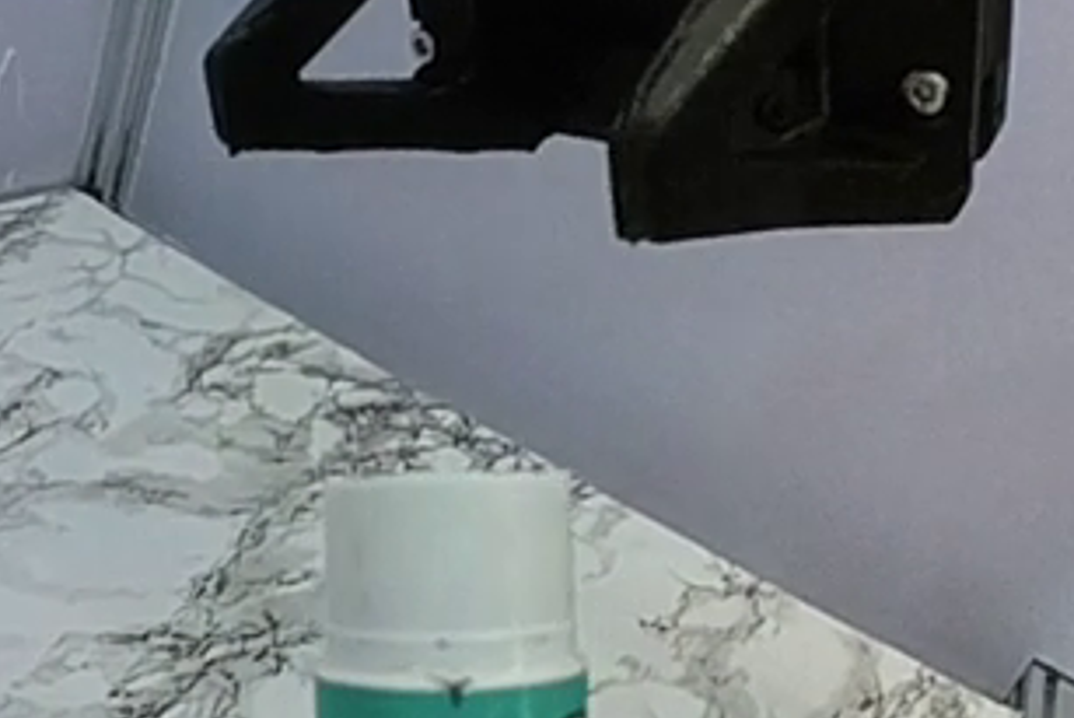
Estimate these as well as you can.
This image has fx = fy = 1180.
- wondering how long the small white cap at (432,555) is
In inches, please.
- 0.6 inches
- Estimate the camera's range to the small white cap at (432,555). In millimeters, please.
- 74 millimeters
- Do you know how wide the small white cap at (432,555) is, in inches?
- 0.4 inches
